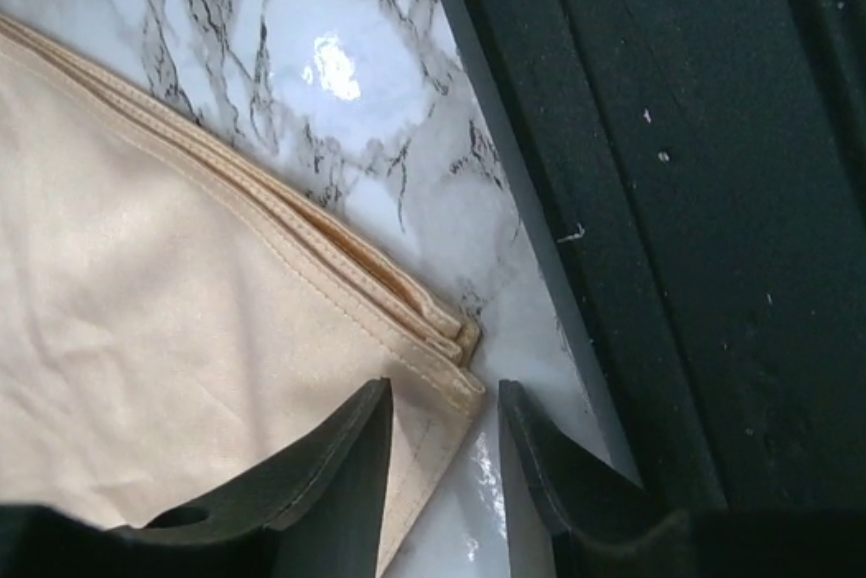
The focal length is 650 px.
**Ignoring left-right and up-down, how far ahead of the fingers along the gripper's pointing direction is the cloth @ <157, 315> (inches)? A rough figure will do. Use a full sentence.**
The approach-axis offset between the TCP and the cloth @ <157, 315> is 2 in.

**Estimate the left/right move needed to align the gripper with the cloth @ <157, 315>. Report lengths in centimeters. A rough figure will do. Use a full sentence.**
The lateral offset of the cloth @ <157, 315> from the gripper fingertips is 9 cm left.

